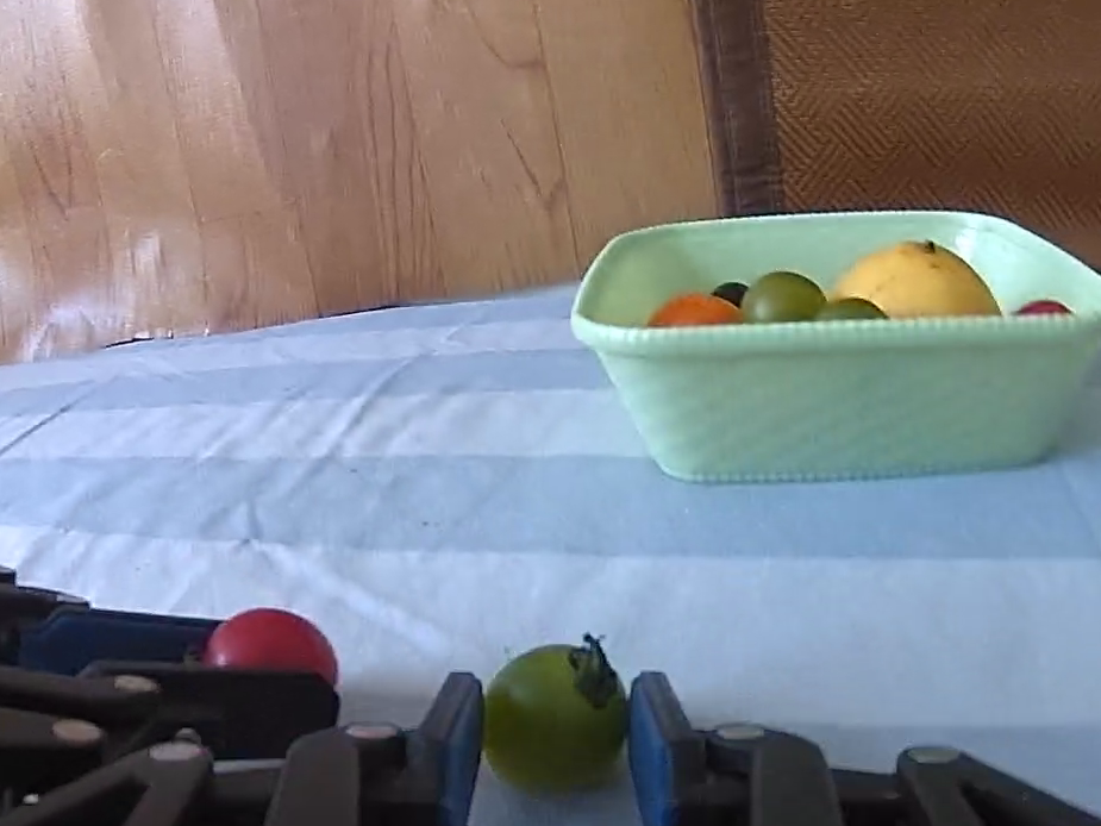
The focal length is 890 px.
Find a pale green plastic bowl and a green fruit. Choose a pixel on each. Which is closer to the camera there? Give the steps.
Pale green plastic bowl: pixel (951, 394), depth ≈ 23.1 cm
Green fruit: pixel (555, 700), depth ≈ 14.2 cm
Depths: 14.2 < 23.1
Closer: green fruit
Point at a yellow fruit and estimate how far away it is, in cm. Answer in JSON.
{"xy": [918, 276], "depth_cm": 25.0}
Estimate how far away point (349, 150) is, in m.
0.531
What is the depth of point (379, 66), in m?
0.501
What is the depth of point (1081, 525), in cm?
21.6
